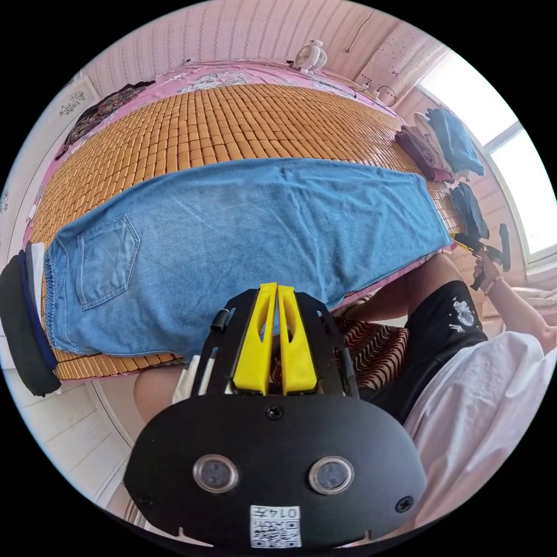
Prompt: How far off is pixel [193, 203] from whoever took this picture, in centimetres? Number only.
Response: 22.6

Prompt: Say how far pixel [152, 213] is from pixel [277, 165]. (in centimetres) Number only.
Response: 24.5

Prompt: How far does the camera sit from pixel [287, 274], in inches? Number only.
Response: 9.4

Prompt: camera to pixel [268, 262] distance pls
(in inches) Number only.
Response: 9.3

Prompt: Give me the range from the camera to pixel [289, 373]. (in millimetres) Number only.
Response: 64

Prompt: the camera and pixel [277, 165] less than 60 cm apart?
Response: yes

